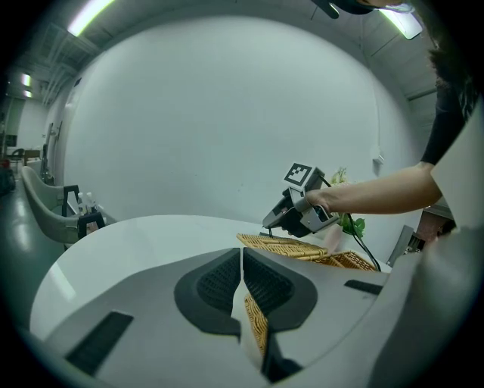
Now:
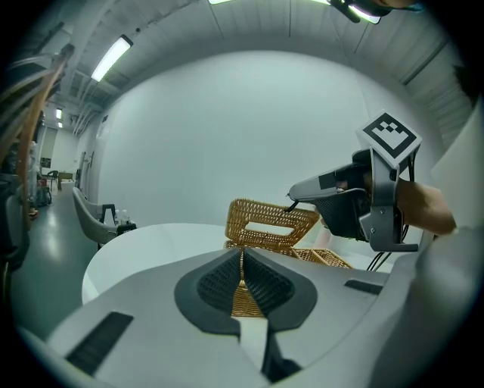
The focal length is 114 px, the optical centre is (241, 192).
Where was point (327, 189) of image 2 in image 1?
moved
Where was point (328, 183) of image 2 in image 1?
moved
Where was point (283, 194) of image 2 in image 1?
hidden
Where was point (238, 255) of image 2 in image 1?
on the gripper
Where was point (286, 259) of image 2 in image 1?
on the gripper
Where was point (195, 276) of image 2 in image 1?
on the gripper
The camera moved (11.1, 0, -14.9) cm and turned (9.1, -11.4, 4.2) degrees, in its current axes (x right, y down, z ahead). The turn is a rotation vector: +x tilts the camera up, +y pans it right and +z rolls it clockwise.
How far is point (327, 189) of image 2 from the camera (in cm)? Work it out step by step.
Same point in image 1: it moved, so can't triangulate
Depth by eye: about 12.7 cm
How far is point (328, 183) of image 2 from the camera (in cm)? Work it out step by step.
Same point in image 1: it moved, so can't triangulate
Depth by eye: about 12.6 cm
